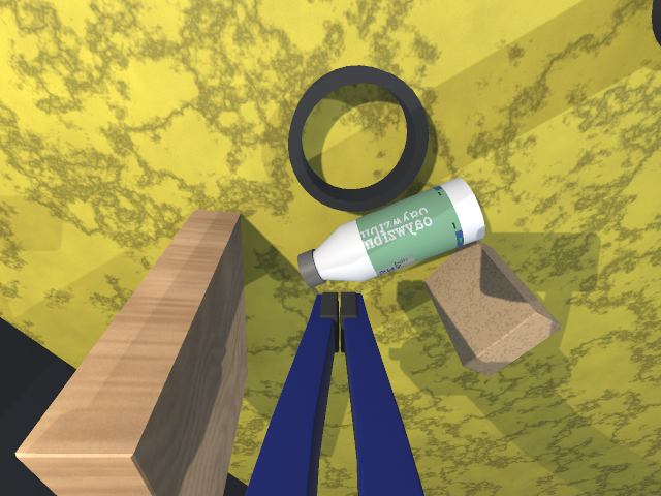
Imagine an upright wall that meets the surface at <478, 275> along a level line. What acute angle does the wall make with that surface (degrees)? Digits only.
0
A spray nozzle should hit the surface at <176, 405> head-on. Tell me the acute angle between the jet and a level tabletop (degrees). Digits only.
0
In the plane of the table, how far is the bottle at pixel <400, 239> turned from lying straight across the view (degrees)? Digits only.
24
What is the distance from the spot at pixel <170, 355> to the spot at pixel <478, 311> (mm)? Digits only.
205
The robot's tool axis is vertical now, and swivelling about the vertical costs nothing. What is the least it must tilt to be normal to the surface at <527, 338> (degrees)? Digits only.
0
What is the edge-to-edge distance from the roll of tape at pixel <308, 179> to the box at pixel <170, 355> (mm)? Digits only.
61
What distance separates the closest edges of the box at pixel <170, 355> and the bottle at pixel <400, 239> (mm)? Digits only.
49
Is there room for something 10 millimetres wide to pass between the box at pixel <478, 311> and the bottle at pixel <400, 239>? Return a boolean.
true
